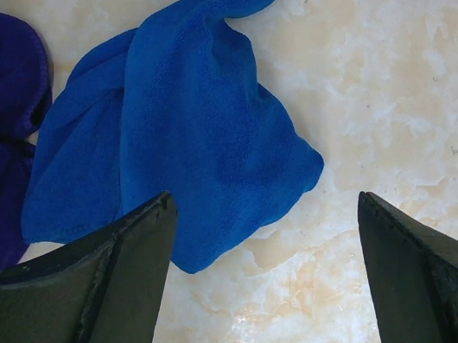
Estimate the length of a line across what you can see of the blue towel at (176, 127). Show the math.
True size ~ 16.3 cm
Opposite edges: (121, 34), (242, 239)
Size in pixels = sqrt((242 - 121)**2 + (239 - 34)**2) = 238 px
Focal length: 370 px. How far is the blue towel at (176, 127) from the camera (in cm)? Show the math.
Distance from the camera = focal length * true size / size in pixels = 370 * 16.3 / 238 = 25.3 cm
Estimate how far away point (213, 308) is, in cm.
29.5
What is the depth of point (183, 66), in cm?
23.0
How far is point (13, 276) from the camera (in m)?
0.068
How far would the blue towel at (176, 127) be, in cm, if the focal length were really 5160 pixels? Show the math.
Distance from the camera = focal length * true size / size in pixels = 5160 * 16.3 / 238 = 353.4 cm
